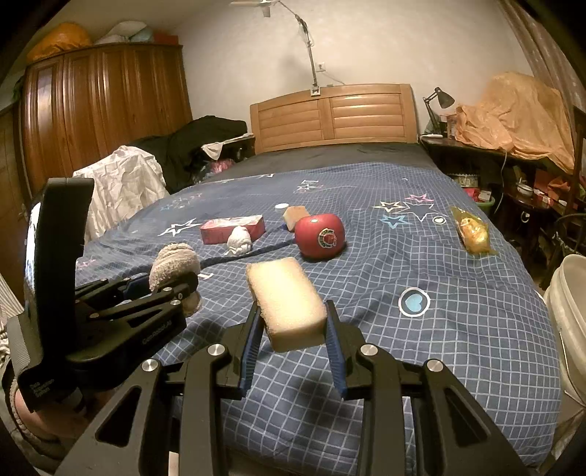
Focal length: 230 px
- Estimate depth: the spot at x=166, y=140.
(1) 169.1 cm
(2) 350.5 cm
- 1
- Distance from the spot at x=331, y=237 to the spot at x=110, y=289?
(1) 28.6 cm
(2) 16.4 cm
- 1
- depth from camera for the spot at x=158, y=99
(1) 165.5 cm
(2) 107.8 cm
- 1
- At what distance from the camera does the spot at x=358, y=77 appear?
(1) 72.7 cm
(2) 142.5 cm
- 2
- What depth does the camera see the spot at x=331, y=237 at?
(1) 3.7 cm
(2) 15.9 cm
(3) 32.7 cm
(4) 7.7 cm
- 3
- Which is farther out, the spot at x=110, y=289 or the spot at x=143, y=269?
(1) the spot at x=110, y=289
(2) the spot at x=143, y=269
- 2
